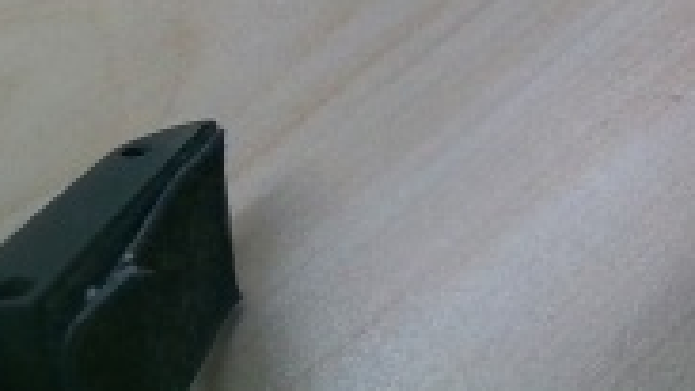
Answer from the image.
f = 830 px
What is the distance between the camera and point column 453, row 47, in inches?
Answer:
4.6
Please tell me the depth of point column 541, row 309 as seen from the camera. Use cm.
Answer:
10.1
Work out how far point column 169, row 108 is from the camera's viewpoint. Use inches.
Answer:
4.7
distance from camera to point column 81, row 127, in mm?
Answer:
120
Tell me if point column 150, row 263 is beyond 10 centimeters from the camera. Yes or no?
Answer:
no
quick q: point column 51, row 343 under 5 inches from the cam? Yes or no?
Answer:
yes
